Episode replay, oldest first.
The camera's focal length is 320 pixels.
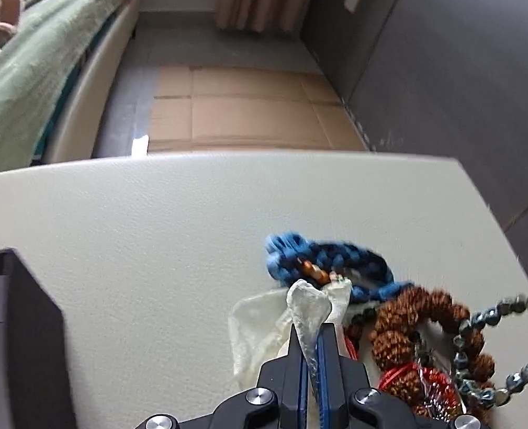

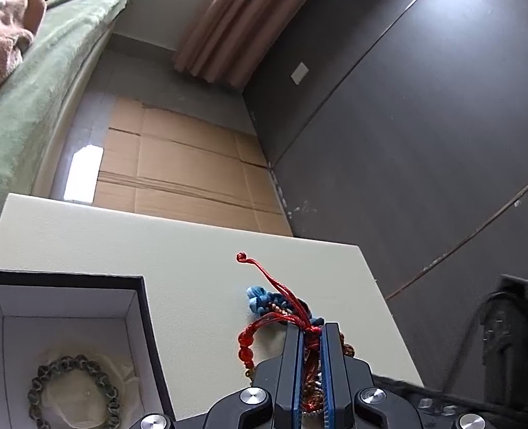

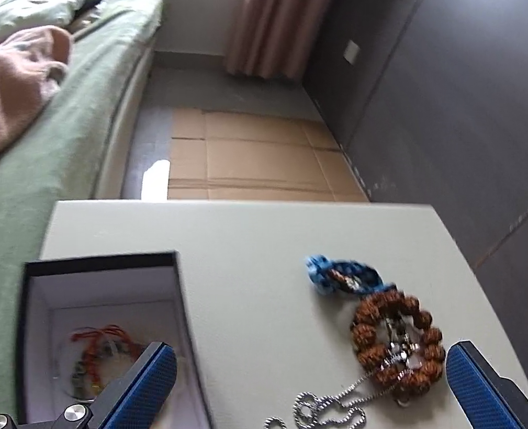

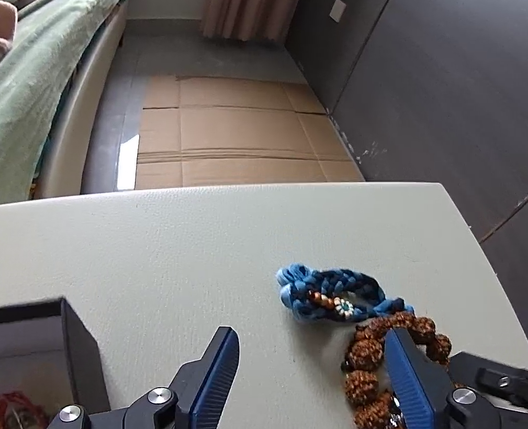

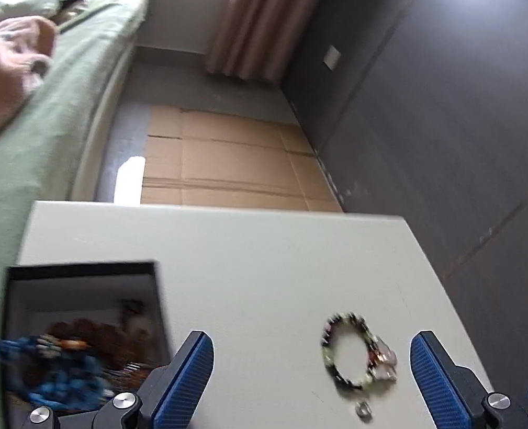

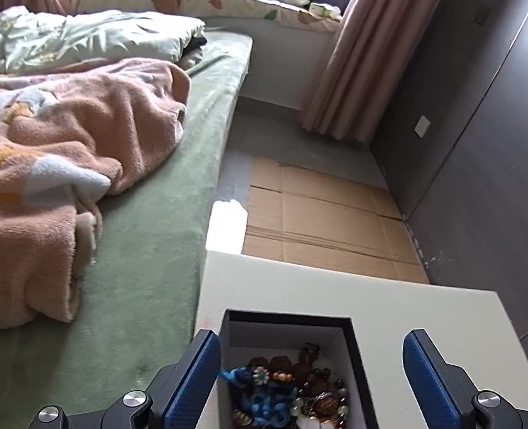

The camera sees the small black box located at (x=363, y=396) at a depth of 20.1 centimeters.
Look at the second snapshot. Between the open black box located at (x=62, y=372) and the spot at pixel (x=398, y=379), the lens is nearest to the open black box located at (x=62, y=372).
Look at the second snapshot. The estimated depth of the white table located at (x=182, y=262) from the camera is 28.7 centimeters.
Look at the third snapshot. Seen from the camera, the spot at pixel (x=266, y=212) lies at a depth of 32.0 centimeters.
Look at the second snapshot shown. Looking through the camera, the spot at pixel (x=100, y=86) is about 116.7 centimeters away.
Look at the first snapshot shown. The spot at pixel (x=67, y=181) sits 18.3 centimeters from the camera.
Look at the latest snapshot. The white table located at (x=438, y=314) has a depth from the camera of 35.3 centimeters.
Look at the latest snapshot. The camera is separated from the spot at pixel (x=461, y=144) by 103.4 centimeters.
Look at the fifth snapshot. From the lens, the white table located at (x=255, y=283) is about 27.6 centimeters away.
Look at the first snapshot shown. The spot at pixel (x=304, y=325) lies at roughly 11.4 centimeters from the camera.
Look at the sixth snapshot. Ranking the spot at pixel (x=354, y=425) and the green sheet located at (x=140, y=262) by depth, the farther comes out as the green sheet located at (x=140, y=262).
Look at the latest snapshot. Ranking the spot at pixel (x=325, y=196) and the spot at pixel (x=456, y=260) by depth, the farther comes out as the spot at pixel (x=325, y=196).
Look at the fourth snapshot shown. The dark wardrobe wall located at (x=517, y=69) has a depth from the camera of 46.6 centimeters.
